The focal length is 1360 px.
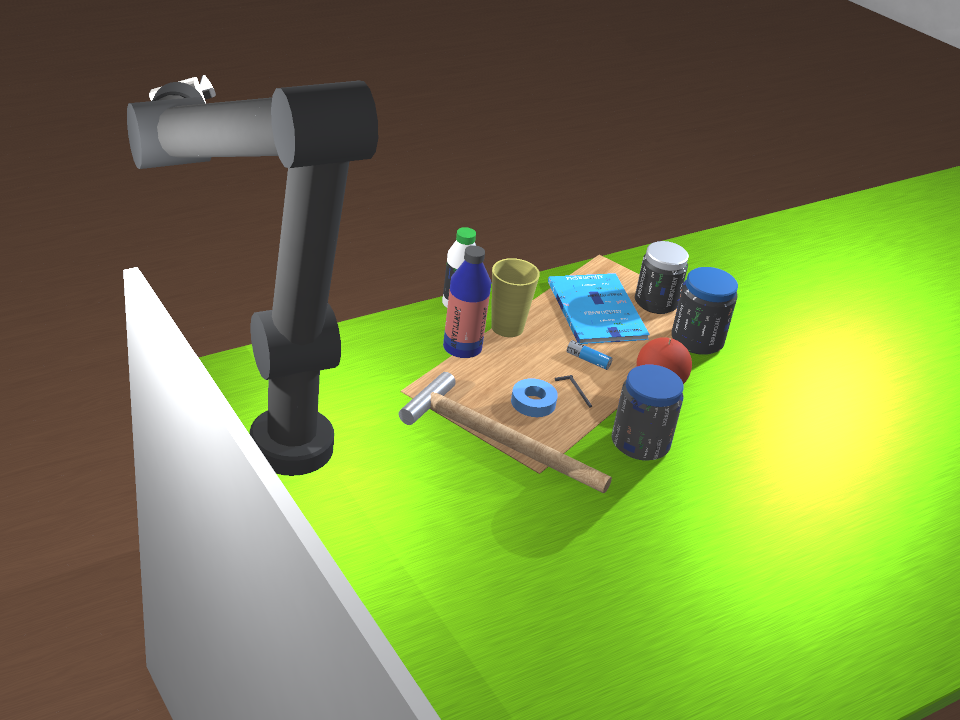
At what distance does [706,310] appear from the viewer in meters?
2.09

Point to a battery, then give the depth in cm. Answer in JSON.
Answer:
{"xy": [589, 355], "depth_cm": 208.3}

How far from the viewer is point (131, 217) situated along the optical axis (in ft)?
11.40

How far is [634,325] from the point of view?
85.43 inches

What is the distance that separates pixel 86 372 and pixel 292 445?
130.8 centimetres

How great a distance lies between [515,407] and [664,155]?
7.365ft

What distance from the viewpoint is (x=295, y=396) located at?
1766 mm

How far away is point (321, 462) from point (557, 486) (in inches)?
12.78

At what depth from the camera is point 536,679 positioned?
1.60 metres

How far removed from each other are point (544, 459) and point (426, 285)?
5.090ft

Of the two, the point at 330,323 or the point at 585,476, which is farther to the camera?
the point at 585,476

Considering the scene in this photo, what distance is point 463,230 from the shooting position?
211.2 centimetres

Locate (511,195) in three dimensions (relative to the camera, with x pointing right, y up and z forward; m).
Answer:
(0.088, 0.458, 3.776)

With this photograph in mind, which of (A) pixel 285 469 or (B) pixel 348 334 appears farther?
(B) pixel 348 334

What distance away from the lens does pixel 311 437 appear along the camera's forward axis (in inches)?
71.98

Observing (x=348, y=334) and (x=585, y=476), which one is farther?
(x=348, y=334)

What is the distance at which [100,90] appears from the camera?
13.097 ft

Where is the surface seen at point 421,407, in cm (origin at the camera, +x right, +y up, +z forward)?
(-8.3, -6.8, 193.1)
